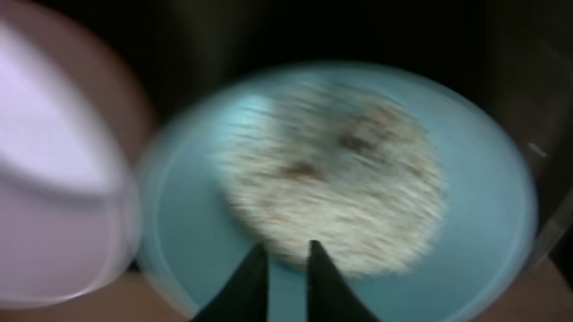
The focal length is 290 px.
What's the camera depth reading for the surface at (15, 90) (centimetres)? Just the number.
12.0

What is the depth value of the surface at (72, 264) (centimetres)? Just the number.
12.3

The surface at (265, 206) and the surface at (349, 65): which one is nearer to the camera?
surface at (349, 65)

